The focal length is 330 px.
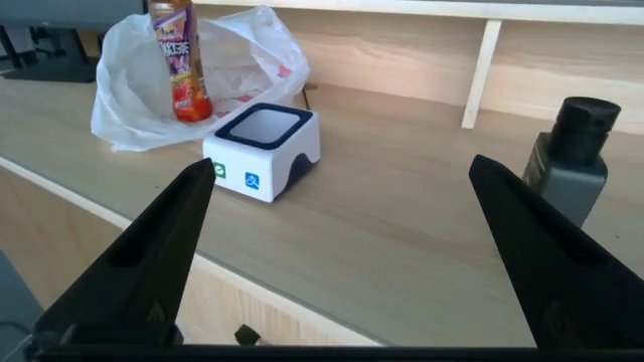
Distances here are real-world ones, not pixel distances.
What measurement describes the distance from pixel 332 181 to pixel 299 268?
0.461 ft

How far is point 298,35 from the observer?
71.3 centimetres

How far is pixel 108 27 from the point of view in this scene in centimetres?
78.0

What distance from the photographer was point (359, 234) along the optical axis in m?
0.327

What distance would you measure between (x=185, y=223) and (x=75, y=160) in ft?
1.628

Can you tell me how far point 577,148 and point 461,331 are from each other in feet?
0.494

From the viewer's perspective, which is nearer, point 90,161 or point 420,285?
point 420,285

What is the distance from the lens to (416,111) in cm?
58.4

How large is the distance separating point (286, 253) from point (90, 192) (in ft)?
0.900

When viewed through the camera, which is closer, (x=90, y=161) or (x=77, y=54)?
(x=90, y=161)

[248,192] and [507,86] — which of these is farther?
[507,86]

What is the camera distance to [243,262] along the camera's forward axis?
303 millimetres

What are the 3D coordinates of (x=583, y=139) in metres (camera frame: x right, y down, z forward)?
(0.176, -0.027, 0.220)

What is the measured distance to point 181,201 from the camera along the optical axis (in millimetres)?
95

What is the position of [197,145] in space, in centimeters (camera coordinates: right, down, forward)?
(-18.2, -5.1, 49.5)

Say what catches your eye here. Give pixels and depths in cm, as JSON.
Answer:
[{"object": "white shopping bag", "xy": [126, 121], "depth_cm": 48.8}, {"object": "purple-capped drink bottle", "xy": [176, 60], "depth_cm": 51.4}, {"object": "white scanner box", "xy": [264, 151], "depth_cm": 34.3}, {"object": "black cap", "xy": [586, 123], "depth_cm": 21.6}]

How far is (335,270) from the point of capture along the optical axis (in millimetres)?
291

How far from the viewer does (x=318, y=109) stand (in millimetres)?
608
